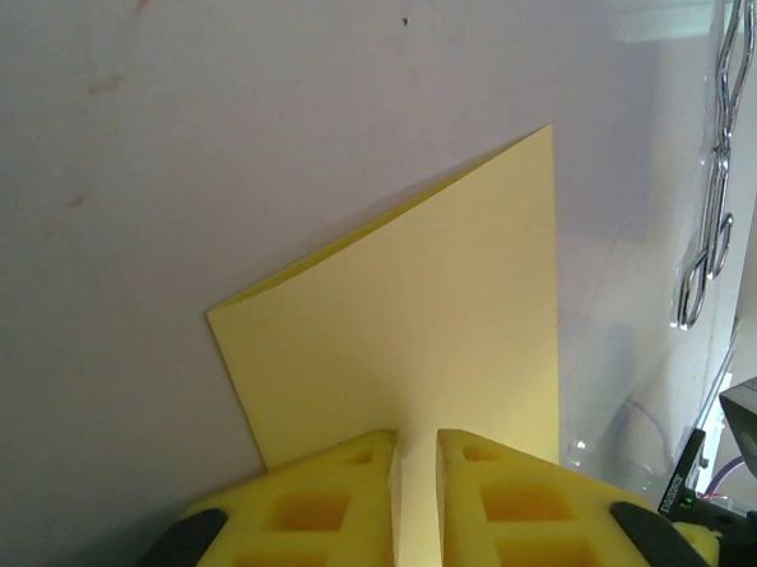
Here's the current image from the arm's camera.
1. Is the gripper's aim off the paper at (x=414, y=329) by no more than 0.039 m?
yes
